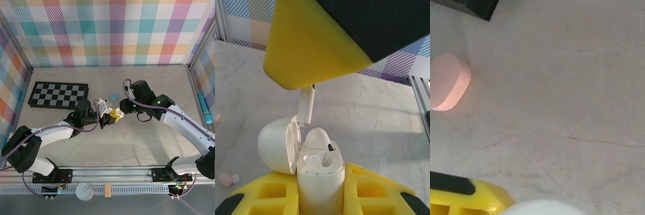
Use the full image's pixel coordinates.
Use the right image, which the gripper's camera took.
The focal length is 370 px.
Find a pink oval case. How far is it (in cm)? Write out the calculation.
Position in the image: (445, 81)
Edges: (432, 109), (458, 57)
Span in the image = sqrt((458 - 432)**2 + (109 - 57)**2) = 58 px
True span ~ 5.7 cm
Distance = focal length * true span / span in the image = 370 * 5.7 / 58 = 36.4 cm
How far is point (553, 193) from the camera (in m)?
0.327
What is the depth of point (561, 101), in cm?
34.0
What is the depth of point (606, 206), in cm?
30.8
